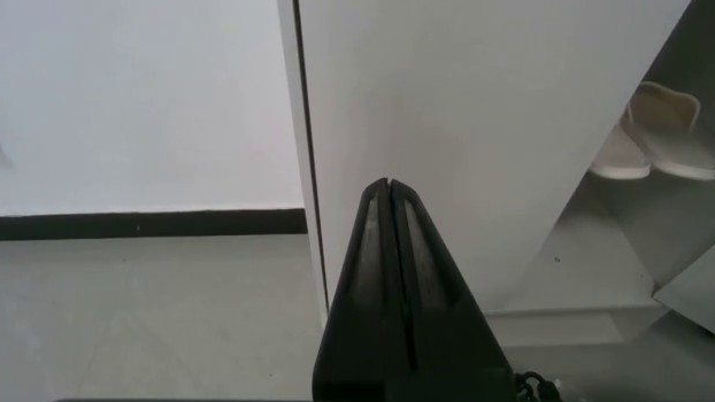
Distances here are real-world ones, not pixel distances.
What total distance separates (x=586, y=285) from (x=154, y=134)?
673 millimetres

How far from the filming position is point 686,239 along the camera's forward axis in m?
0.47

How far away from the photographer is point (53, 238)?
0.72m

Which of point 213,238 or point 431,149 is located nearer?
point 431,149

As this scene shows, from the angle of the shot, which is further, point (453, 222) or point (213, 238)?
point (213, 238)

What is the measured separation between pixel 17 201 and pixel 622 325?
3.416ft

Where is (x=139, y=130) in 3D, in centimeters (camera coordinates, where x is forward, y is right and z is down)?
(57.2, -33.2, -10.8)

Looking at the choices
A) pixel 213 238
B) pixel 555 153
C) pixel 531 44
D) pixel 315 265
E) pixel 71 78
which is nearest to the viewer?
pixel 531 44

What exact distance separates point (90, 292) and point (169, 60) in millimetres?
435

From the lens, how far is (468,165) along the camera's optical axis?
0.30 meters

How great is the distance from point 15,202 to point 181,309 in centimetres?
35.9

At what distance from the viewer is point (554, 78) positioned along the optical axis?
251 millimetres

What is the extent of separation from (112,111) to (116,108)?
0.01m

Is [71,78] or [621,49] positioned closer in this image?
[621,49]

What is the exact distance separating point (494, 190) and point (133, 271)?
25.42 inches

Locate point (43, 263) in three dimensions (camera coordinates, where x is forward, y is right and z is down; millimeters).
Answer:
(688, -580, 116)

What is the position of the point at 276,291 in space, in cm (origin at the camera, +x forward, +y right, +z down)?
(65.5, -14.3, 15.7)

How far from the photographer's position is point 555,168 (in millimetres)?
312

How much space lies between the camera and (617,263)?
54.9 centimetres

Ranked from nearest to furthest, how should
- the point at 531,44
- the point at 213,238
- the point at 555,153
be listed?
the point at 531,44 → the point at 555,153 → the point at 213,238

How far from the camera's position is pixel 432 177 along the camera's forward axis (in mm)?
306

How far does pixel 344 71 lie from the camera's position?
23.4 centimetres

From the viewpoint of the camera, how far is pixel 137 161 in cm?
61.1
